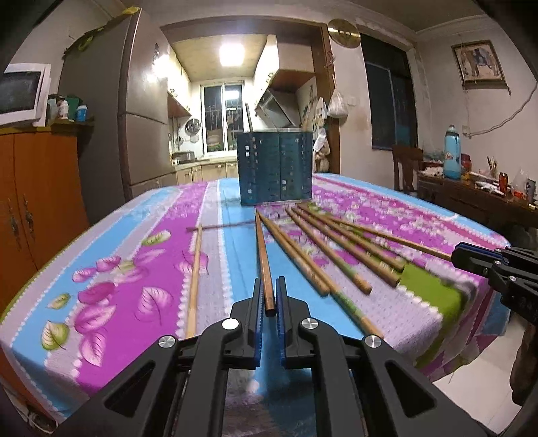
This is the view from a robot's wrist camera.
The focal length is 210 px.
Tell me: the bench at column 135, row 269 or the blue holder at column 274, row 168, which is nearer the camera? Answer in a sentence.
The bench at column 135, row 269 and the blue holder at column 274, row 168 differ in depth, and the closer of them is the bench.
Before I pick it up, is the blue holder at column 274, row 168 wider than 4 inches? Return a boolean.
true
